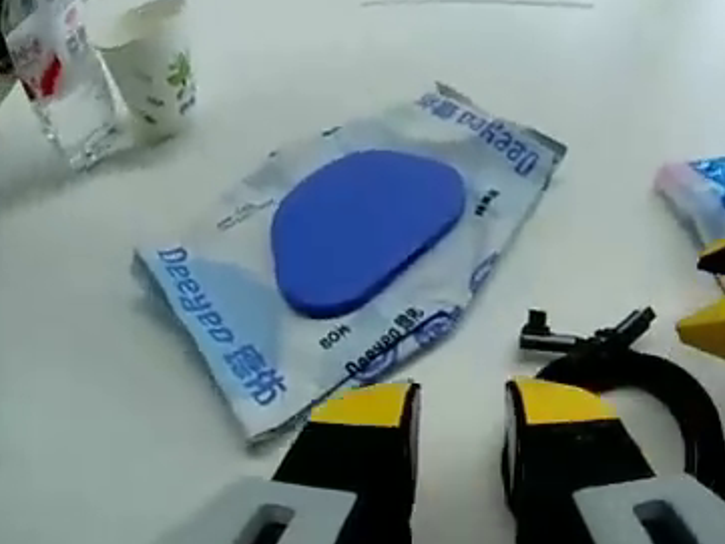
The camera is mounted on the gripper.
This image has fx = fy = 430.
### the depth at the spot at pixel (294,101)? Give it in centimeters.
Close to 28.4 centimeters.

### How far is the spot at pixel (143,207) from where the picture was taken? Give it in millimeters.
Close to 236 millimeters.

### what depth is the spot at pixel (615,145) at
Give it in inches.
Somewhere near 9.7 inches.

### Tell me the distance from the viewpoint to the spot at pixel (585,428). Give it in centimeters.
Around 7.7 centimeters.

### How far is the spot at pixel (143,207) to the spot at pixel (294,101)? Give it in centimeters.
Around 12.9 centimeters, point to point.

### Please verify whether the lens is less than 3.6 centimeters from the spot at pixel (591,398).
No

